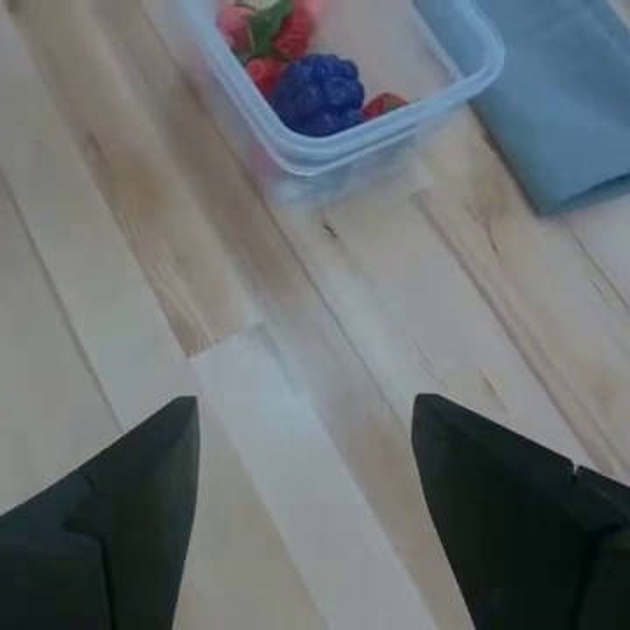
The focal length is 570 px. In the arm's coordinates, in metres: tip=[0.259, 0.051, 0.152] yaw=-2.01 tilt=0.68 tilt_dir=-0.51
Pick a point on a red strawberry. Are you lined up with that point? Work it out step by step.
Red strawberry: pixel (265, 69)
Spot straight below the gripper: (257, 468)
Gap right in the picture ≈ 0.002 m
Gap up in the picture ≈ 0.208 m
Picture right, in the arm's axes = (cos(yaw), sin(yaw)) = (cos(-2.01), sin(-2.01)) = (-0.425, -0.905)
Picture up, in the arm's axes = (-sin(yaw), cos(yaw)) = (0.905, -0.425)
Move = gap right × picture right + gap up × picture up = 0.002 × (-0.425, -0.905) + 0.208 × (0.905, -0.425) = (0.187, -0.090) m
New position = tip + move = (0.259, 0.051) + (0.187, -0.090) = (0.446, -0.039) m
Distance to move = √(0.187² + (-0.090)²) = 0.208 m
Lined up (within 0.02 m)? 0.208 ≥ 0.02, so no
